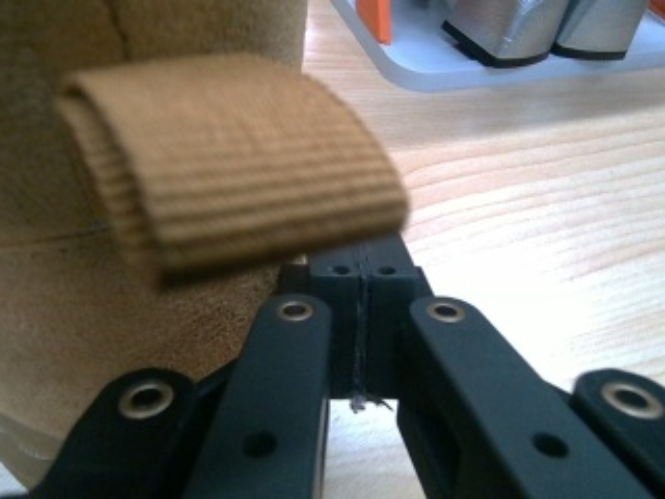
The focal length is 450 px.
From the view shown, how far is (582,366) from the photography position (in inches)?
6.71

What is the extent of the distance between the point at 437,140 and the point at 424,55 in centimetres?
6.3

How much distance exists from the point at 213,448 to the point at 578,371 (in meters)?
0.159

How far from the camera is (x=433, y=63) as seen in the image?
0.259 m

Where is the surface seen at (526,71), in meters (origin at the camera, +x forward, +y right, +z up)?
(0.277, 0.118, 0.108)

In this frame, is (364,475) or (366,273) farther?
(364,475)

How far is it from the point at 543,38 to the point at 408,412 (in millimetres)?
256

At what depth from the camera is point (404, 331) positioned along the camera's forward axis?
8.1 centimetres

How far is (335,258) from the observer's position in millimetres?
93

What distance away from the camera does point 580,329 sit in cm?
18.0

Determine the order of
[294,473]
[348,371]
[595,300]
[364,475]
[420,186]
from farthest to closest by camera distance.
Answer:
[420,186], [595,300], [364,475], [348,371], [294,473]

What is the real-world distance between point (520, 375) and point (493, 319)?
12.0cm

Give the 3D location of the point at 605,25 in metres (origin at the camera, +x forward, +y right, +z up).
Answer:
(0.268, 0.160, 0.131)

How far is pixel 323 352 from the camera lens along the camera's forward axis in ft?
0.221

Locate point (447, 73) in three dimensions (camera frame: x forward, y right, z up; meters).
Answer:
(0.256, 0.065, 0.099)

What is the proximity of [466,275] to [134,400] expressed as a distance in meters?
0.151

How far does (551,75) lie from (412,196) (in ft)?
0.505

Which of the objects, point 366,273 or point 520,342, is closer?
point 366,273

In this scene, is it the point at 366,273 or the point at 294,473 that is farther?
the point at 366,273

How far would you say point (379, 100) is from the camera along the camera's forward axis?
0.248 metres

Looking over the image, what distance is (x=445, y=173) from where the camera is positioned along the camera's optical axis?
22.1 centimetres

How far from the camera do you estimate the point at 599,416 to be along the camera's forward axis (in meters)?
0.057

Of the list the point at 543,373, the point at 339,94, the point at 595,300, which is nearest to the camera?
the point at 543,373
